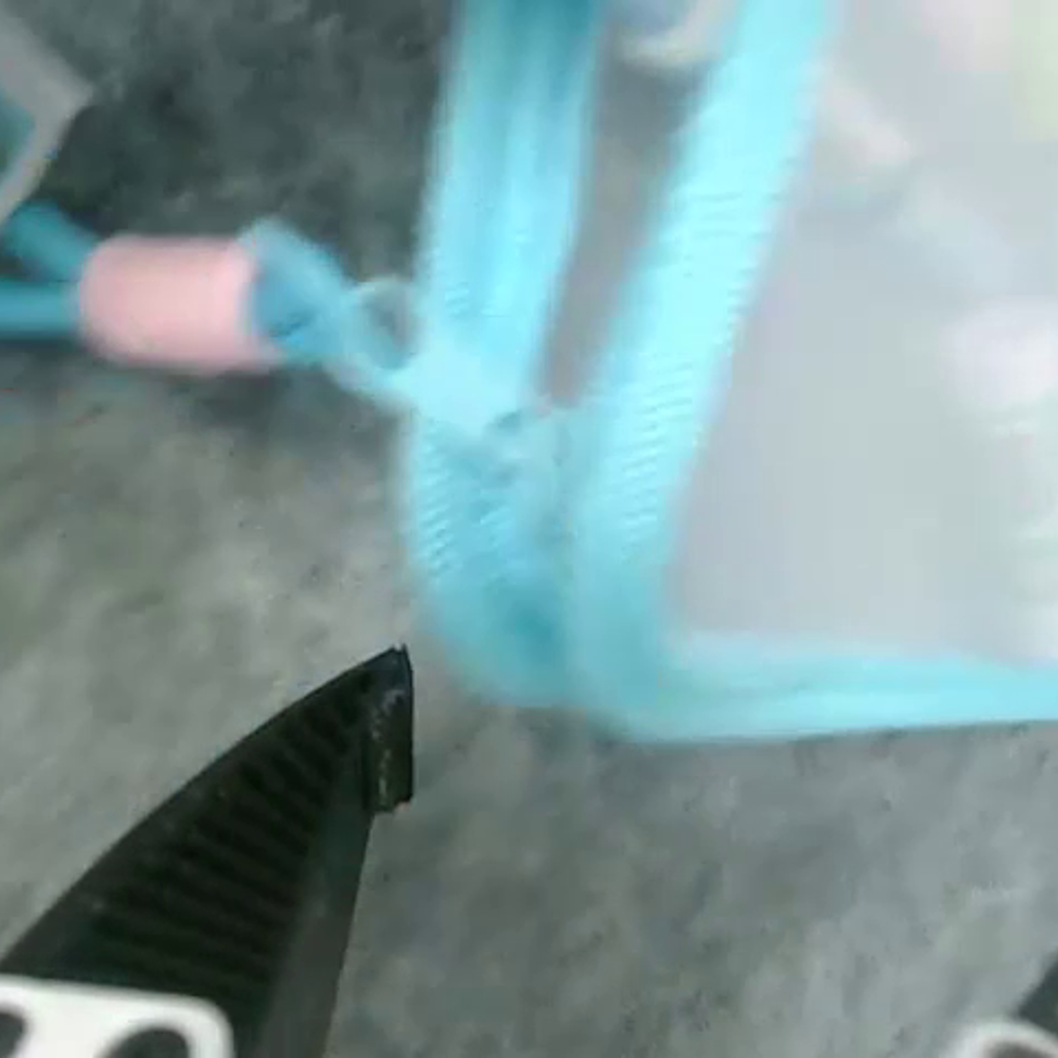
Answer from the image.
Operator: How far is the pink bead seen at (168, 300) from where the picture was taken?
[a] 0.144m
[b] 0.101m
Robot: [a] 0.144m
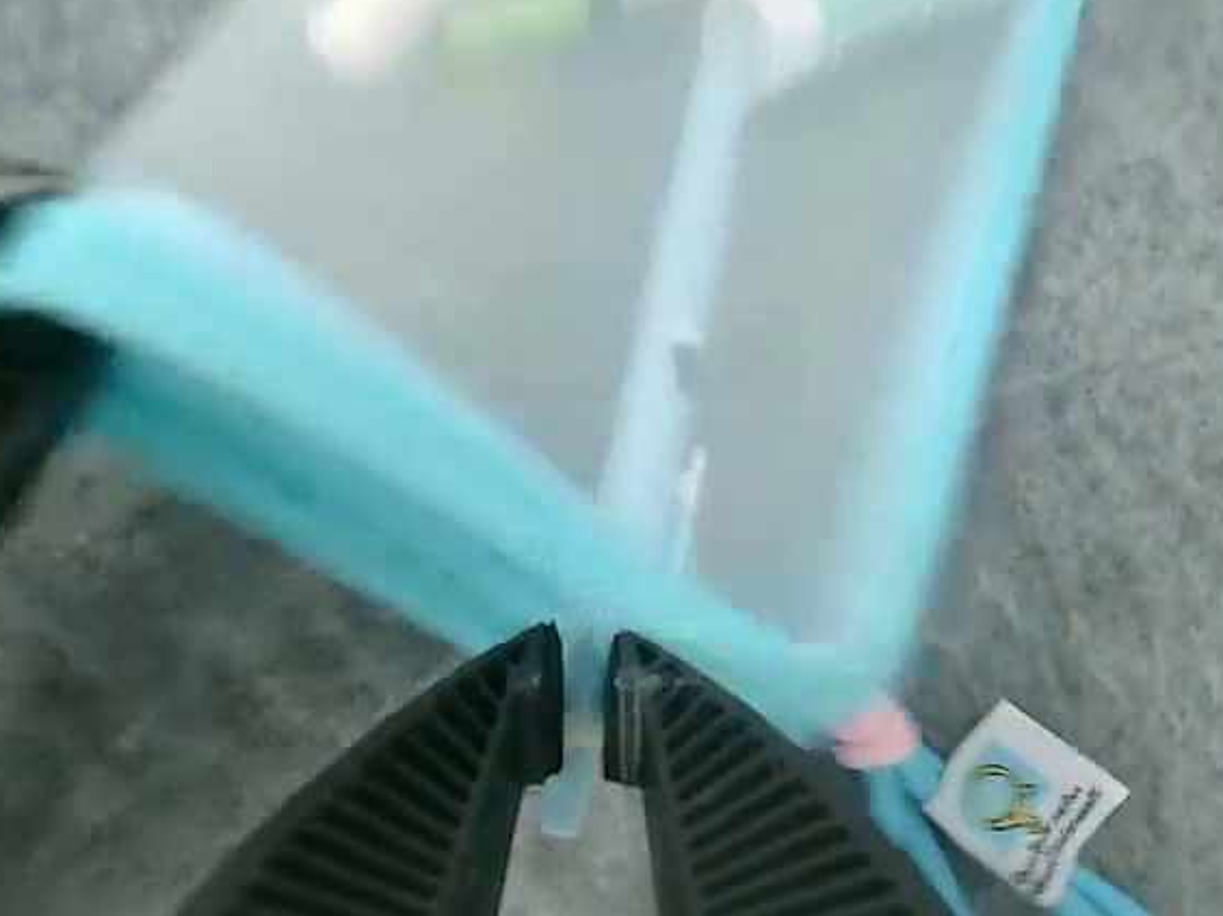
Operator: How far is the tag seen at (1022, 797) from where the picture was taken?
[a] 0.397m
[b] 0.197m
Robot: [b] 0.197m
